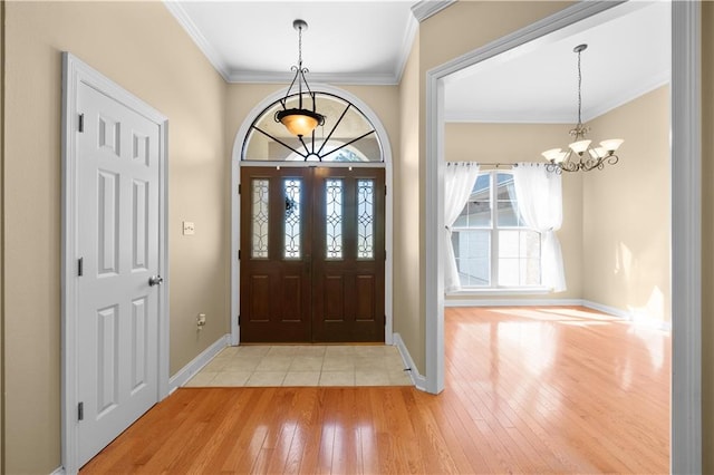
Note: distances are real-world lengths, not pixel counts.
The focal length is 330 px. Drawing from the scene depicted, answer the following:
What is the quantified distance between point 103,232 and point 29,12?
1101mm

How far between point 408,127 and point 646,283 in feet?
13.3

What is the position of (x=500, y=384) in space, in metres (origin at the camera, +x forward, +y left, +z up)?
(2.75, -1.20, -1.23)

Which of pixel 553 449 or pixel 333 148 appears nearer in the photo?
pixel 553 449

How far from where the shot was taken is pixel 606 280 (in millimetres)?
5156

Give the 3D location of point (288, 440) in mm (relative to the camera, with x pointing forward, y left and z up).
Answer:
(2006, 418, -1241)

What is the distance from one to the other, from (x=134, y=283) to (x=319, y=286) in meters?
2.02

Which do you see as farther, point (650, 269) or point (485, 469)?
point (650, 269)

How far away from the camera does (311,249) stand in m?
3.90

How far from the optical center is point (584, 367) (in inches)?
121

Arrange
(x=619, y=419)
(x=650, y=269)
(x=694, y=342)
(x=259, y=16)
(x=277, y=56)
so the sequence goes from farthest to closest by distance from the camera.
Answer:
(x=650, y=269) > (x=277, y=56) > (x=259, y=16) > (x=619, y=419) > (x=694, y=342)

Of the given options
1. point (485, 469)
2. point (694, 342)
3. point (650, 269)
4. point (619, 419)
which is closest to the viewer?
point (694, 342)

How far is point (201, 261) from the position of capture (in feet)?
10.5

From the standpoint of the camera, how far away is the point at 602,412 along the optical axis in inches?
90.7

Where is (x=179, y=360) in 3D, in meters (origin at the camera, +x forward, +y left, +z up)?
(2.80, 1.51, -1.05)

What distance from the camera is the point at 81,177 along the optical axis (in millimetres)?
1791

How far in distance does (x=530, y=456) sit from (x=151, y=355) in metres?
2.57

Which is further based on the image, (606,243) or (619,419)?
(606,243)

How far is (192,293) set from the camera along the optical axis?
304 centimetres

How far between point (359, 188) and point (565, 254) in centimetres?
396

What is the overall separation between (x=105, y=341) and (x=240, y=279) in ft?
6.26

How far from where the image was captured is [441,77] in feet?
8.47

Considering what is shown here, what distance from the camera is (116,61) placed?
208 centimetres
